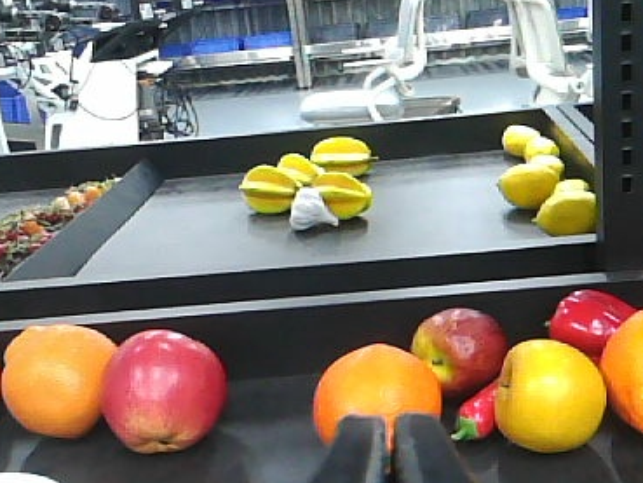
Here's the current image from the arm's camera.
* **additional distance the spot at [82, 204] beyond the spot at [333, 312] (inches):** 25.5
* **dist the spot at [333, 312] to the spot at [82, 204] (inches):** 30.2
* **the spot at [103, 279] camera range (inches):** 36.1
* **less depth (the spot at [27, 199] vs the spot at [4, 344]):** spot at [4, 344]
